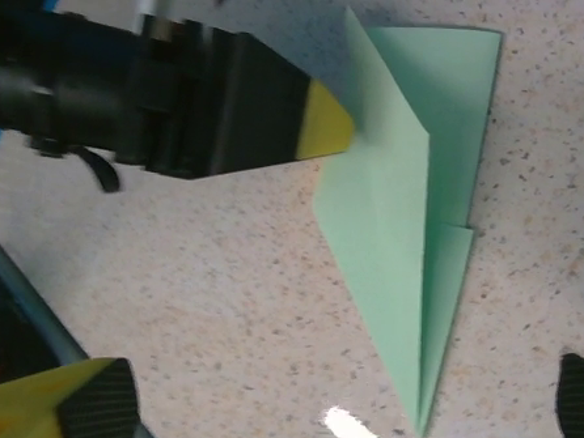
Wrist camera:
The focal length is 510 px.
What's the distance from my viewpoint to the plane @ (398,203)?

I'd say 0.251 m.

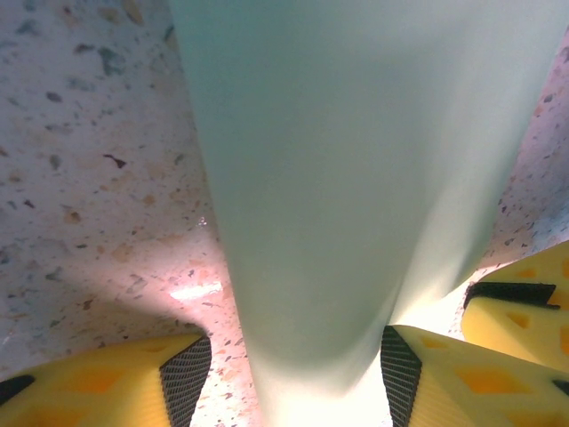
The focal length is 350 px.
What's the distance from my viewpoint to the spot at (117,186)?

I'd say 0.058 m.

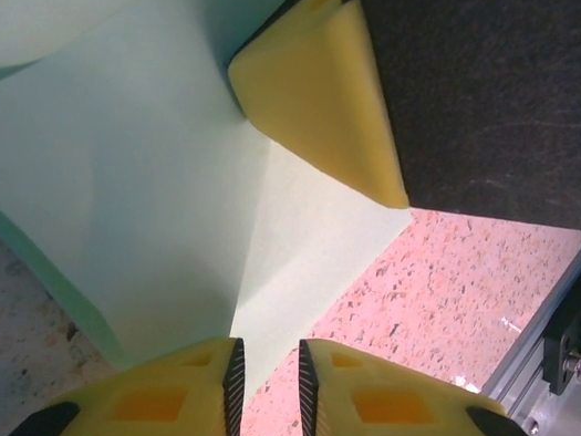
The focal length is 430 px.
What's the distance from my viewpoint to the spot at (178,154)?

I'd say 0.085 m.

